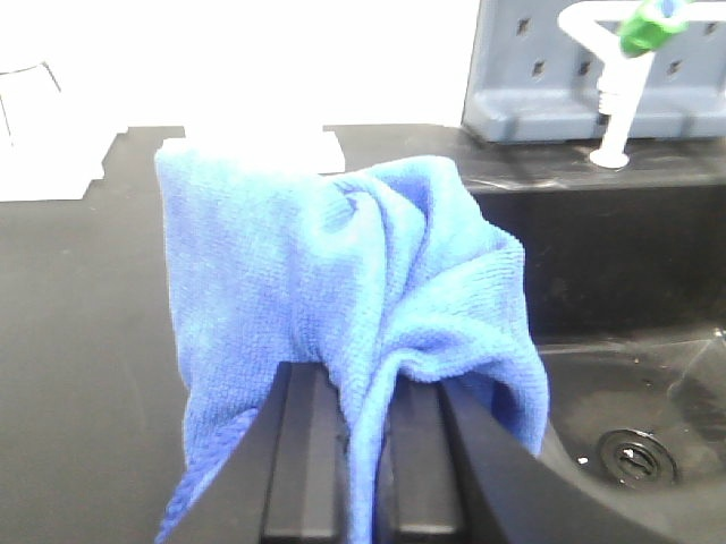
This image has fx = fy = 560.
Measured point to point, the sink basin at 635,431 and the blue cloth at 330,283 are 29.3 inches apart.
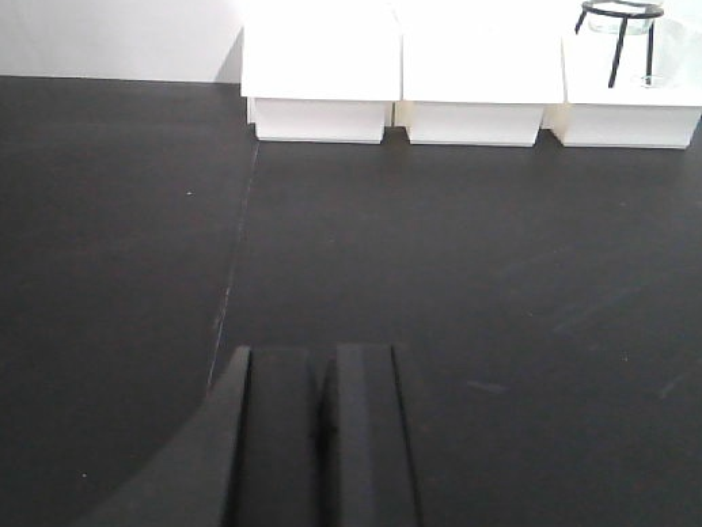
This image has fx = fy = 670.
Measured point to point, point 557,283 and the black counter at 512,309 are 1.9 inches apart.
